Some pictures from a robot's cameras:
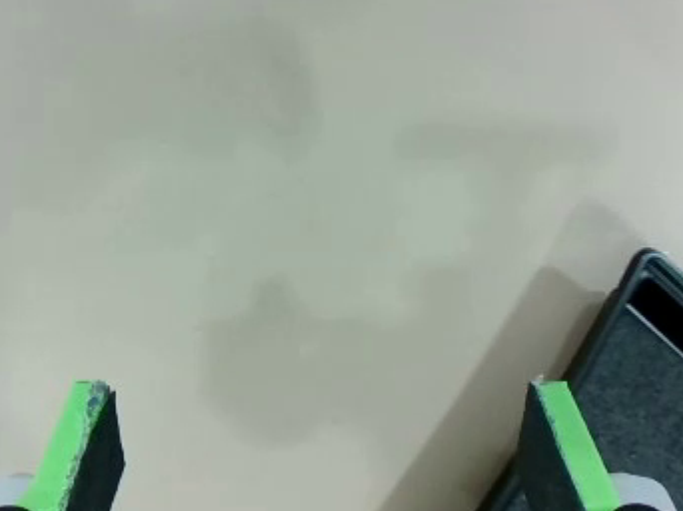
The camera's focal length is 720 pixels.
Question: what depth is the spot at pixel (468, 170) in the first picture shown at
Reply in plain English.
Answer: Approximately 10.9 in.

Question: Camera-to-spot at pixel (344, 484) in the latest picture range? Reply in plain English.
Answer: Approximately 10.3 in.

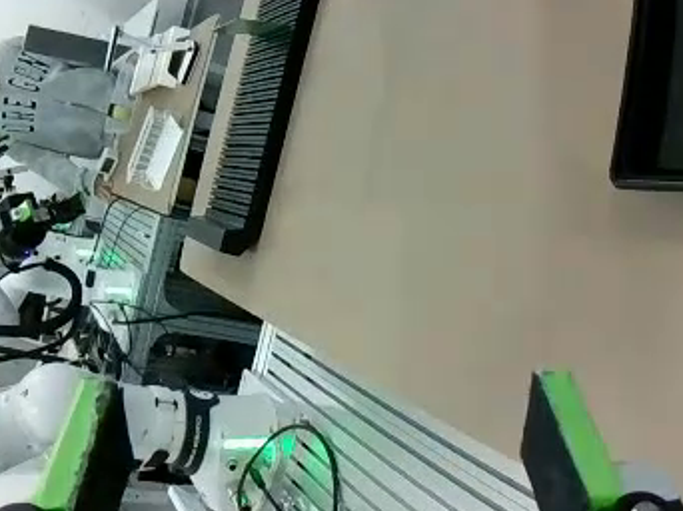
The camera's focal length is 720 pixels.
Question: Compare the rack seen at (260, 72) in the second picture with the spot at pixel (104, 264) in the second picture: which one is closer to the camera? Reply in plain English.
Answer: The rack seen at (260, 72) in the second picture is closer to the camera.

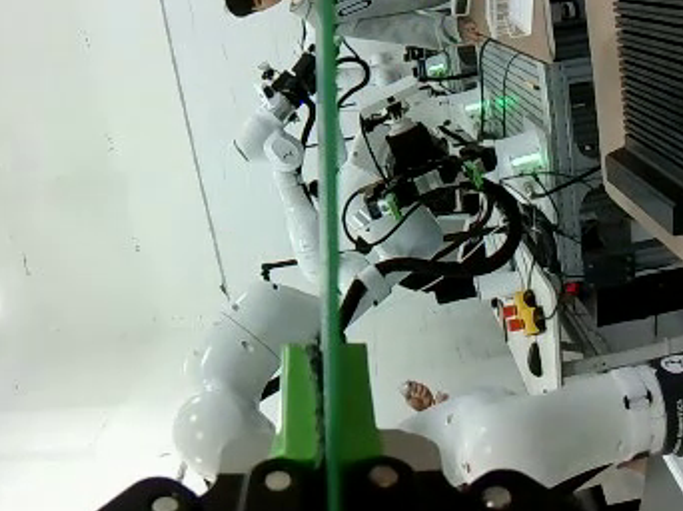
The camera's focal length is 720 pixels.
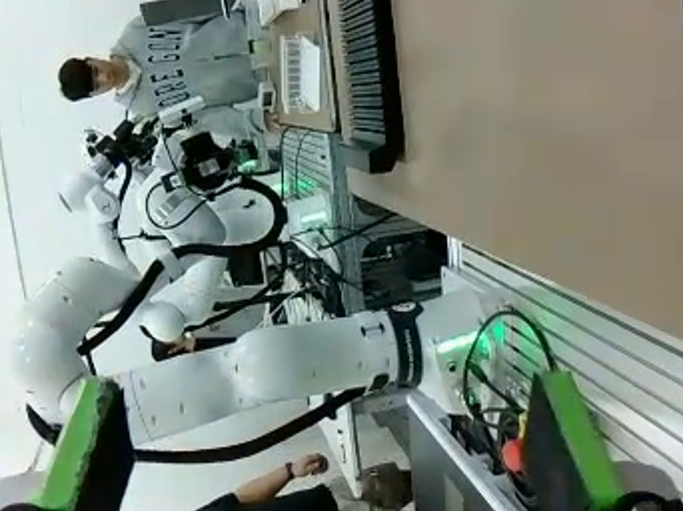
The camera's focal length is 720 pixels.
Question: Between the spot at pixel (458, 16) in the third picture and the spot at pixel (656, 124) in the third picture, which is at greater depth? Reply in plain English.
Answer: It would be the spot at pixel (458, 16) in the third picture.

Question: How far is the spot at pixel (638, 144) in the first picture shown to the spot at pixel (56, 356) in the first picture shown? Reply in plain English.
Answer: Estimated: 10.0 in.

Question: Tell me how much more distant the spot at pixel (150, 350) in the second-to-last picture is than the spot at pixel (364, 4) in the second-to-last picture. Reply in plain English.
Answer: Something like 108.1 in.

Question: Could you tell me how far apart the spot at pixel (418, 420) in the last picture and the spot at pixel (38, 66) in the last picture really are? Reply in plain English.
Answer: approx 183.4 in

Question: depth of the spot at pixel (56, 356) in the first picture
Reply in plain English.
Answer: Roughly 9.5 in from the viewpoint.

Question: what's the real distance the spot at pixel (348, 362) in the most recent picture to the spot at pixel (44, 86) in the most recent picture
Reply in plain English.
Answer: Looks like 186.8 in.

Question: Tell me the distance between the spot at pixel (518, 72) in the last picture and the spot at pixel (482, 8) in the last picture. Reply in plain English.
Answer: 3.3 in

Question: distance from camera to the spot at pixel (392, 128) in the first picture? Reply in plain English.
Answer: Estimated at 10.7 in.

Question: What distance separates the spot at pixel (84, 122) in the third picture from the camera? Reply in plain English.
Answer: The camera is 202.2 in from the spot at pixel (84, 122) in the third picture.

